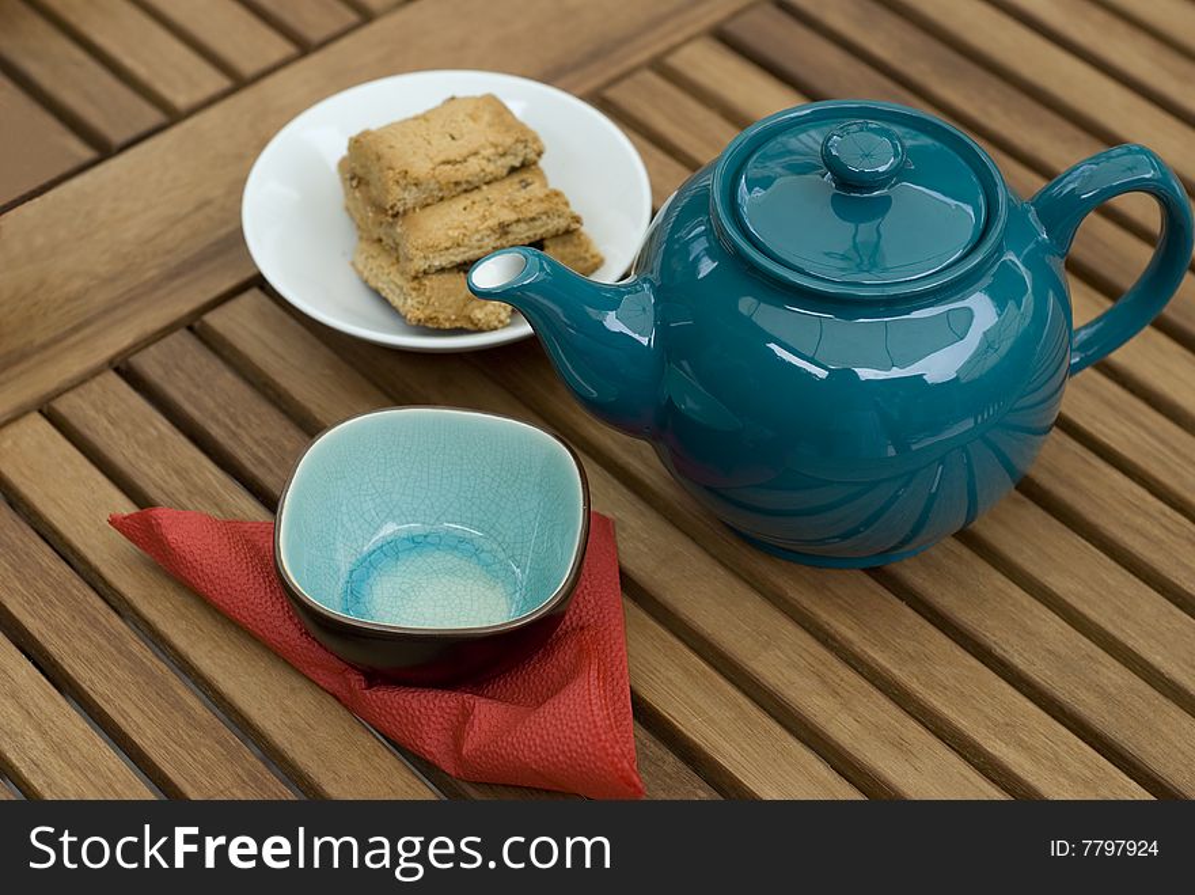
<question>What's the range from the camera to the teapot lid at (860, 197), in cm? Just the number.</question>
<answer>67.4</answer>
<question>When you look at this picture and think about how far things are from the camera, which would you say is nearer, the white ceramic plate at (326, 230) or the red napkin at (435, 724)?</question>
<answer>red napkin</answer>
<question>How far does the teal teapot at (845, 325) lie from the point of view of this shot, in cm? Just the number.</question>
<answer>66.6</answer>
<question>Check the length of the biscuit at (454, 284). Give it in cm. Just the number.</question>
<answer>8.2</answer>
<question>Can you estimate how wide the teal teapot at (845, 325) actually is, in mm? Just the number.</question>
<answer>201</answer>
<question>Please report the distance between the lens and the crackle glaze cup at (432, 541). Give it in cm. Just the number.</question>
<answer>75.1</answer>
